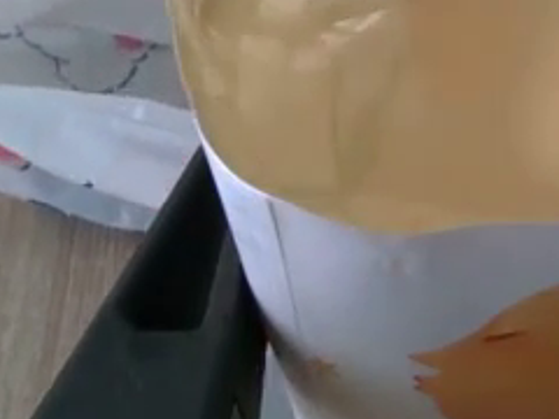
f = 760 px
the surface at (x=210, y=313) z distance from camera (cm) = 9.3
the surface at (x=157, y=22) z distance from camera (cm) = 37.3
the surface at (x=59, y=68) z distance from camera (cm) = 34.9
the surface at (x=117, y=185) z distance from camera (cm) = 25.1
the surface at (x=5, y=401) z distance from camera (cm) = 25.1
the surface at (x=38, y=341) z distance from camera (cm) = 26.5
